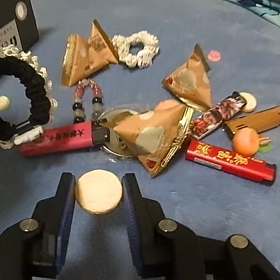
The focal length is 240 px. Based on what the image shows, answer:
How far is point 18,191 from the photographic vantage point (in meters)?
0.166

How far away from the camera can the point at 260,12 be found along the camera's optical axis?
395 mm

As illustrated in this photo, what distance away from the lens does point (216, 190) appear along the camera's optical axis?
17.2 cm

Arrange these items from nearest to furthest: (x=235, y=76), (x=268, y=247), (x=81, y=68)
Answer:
(x=268, y=247) < (x=81, y=68) < (x=235, y=76)

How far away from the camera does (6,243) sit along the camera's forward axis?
6.2 cm

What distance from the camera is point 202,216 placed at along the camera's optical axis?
0.523 feet

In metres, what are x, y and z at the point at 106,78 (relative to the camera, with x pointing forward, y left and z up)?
(0.257, 0.037, 0.069)

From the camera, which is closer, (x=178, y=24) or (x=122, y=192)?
(x=122, y=192)

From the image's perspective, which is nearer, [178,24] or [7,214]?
[7,214]

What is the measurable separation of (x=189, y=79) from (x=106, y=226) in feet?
0.485

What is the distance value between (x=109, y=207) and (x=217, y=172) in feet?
0.346

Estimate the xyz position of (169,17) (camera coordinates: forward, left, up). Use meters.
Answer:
(0.371, -0.058, 0.207)

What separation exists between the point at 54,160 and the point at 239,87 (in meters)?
0.211

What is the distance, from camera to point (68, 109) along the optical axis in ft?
0.734

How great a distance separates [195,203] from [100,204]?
0.083 metres

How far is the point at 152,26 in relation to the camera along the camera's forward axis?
348mm

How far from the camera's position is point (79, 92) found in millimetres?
235
